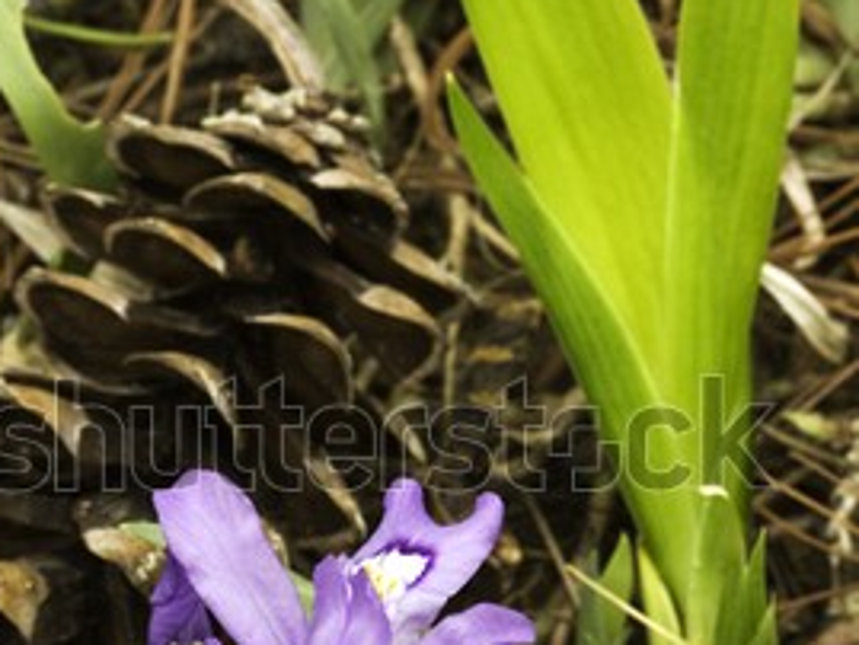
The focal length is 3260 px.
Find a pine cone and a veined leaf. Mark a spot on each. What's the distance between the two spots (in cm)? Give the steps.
Pine cone: pixel (225, 311), depth ≈ 39.7 cm
Veined leaf: pixel (592, 343), depth ≈ 37.8 cm
Offset in the image plane ≈ 4.4 cm
Depth offset = 39.7 - 37.8 = 1.9 cm
Distance = sqrt(offset in the image plane^2 + depth offset^2) = sqrt(4.4^2 + 1.9^2) = 4.8 cm
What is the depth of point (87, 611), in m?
0.386
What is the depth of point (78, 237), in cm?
40.6
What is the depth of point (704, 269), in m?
0.380
